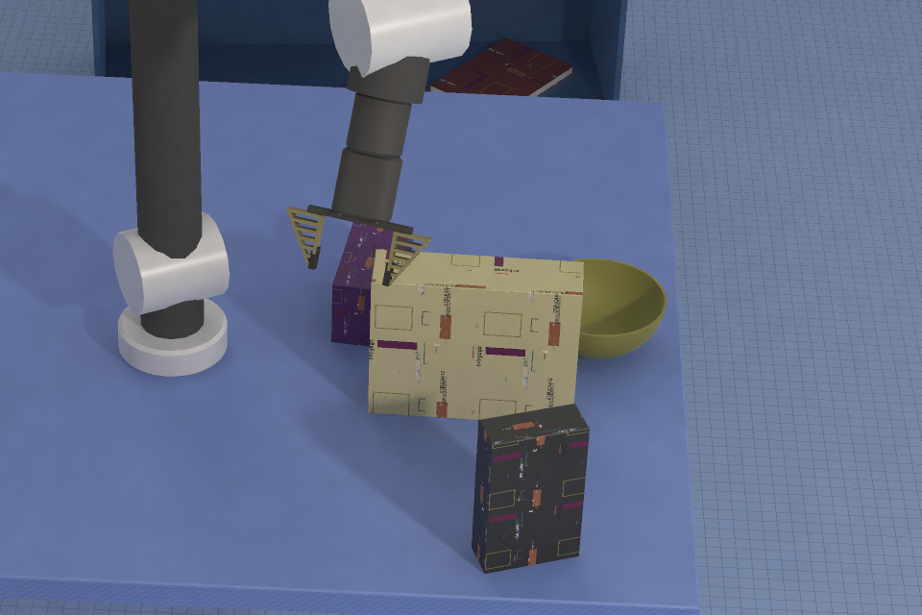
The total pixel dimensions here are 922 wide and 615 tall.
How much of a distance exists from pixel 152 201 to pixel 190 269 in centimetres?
9.0

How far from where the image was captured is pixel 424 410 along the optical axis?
2.874 m

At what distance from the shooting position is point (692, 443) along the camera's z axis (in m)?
3.902

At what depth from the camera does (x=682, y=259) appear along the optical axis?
4.277 m

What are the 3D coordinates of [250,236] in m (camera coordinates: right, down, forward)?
(-0.241, -0.081, 3.138)

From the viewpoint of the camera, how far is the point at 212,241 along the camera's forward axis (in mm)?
2872

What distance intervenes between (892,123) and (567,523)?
2.122 m

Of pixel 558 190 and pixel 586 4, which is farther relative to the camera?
pixel 586 4

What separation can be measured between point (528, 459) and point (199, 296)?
469mm

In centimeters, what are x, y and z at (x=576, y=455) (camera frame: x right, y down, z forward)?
(11.1, 14.2, 262.7)

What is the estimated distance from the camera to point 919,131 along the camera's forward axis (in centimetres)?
461.7

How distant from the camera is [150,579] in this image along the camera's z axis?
2.653 meters

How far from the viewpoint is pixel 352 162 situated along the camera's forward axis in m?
2.405

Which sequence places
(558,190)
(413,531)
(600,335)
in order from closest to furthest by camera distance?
(413,531) < (600,335) < (558,190)

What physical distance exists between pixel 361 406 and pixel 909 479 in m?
1.223

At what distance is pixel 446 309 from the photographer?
2797 millimetres

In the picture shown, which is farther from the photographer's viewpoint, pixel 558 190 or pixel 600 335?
pixel 558 190
